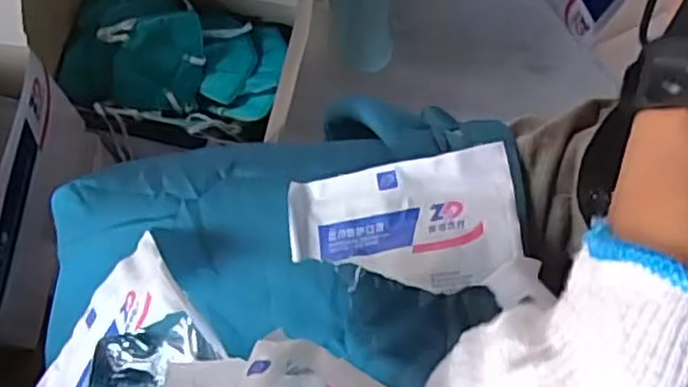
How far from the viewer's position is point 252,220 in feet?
1.401

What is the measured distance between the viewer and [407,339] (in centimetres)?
41.7

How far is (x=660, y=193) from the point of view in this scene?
0.908 ft

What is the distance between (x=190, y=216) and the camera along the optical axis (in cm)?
43.1

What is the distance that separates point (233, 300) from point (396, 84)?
2.090 feet

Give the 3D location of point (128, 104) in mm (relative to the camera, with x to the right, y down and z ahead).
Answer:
(-256, -105, 814)

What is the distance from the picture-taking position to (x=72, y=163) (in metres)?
0.760

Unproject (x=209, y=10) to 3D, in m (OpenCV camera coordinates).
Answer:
(-0.168, -0.228, 0.859)

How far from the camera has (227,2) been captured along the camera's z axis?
84.3cm

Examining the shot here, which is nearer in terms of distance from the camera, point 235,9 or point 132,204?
point 132,204

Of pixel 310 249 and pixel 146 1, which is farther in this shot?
pixel 146 1

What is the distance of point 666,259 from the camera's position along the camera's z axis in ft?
0.837

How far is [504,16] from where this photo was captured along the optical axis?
104.0 centimetres

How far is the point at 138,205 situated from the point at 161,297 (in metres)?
0.078

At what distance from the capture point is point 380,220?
1.293ft

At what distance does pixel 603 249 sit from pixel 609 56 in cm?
80.7

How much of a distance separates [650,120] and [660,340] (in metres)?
0.094

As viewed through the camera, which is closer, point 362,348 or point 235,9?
point 362,348

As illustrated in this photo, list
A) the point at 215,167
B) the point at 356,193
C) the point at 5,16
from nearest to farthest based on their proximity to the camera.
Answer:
1. the point at 356,193
2. the point at 215,167
3. the point at 5,16

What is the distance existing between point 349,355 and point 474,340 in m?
0.137

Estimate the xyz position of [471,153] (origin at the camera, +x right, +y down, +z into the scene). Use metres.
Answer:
(0.068, -0.022, 0.379)

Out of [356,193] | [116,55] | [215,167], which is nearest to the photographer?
[356,193]

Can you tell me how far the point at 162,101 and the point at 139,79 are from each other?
0.038 metres
